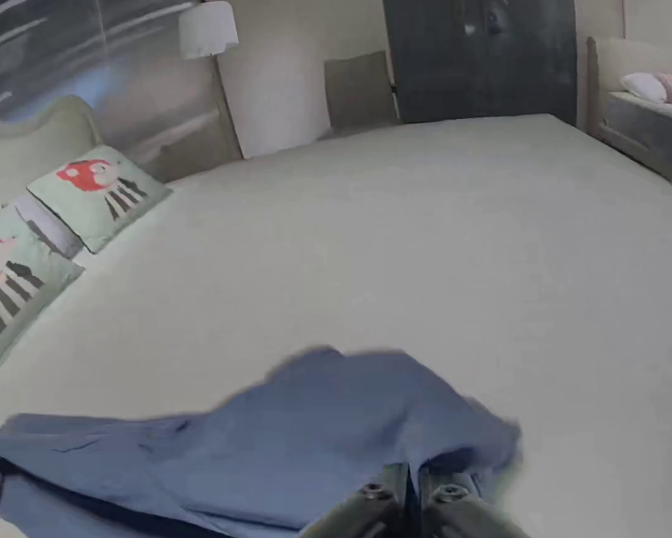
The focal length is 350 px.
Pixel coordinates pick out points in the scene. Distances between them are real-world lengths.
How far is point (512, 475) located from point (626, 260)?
0.993 feet

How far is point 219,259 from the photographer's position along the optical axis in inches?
23.13

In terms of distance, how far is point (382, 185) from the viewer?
68.7 centimetres

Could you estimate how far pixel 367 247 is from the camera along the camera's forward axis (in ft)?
1.56

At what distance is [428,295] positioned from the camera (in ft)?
1.16

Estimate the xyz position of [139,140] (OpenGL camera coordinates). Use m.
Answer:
(-1.207, 0.779, -1.884)

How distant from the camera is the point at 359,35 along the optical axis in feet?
7.69

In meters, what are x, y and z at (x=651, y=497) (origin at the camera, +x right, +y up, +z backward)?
(0.184, -0.137, -0.118)

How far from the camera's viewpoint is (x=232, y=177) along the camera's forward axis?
1.17 metres

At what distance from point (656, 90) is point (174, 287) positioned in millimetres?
2832

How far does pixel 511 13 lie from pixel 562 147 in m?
2.21

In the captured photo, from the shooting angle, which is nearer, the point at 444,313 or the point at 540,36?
the point at 444,313

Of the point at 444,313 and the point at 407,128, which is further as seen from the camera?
the point at 407,128

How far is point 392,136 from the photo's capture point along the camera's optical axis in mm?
1097

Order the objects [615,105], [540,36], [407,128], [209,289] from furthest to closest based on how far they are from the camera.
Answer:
[540,36]
[615,105]
[407,128]
[209,289]

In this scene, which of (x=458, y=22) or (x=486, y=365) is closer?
(x=486, y=365)

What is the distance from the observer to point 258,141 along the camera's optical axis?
286.9cm

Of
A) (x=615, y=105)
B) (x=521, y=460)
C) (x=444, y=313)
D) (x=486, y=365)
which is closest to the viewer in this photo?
(x=521, y=460)

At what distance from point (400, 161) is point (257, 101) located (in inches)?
91.89

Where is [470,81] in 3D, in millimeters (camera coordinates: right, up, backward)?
(948, 1488, -2373)

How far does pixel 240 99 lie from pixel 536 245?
2901mm

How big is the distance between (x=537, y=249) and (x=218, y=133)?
2.81 metres

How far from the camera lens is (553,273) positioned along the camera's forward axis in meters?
0.33
